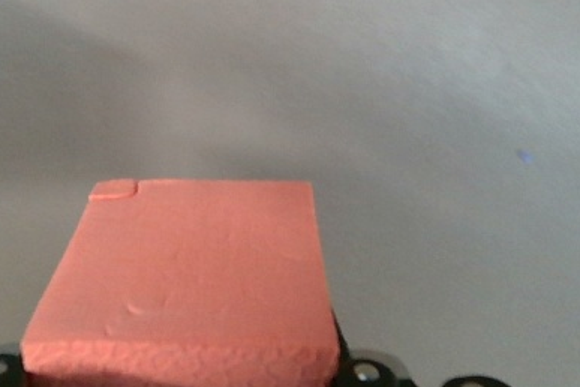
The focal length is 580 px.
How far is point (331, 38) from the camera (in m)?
0.253
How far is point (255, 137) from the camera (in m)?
0.263
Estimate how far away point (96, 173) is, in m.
0.261
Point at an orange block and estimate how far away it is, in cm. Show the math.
Pixel: (180, 347)
Opposite edges: (29, 324), (333, 324)
Size in the image = 333 - 29 = 304 px
Real size ≈ 5.8 cm
Depth = focal length * real size / size in the image = 580 * 5.8 / 304 = 11.1 cm
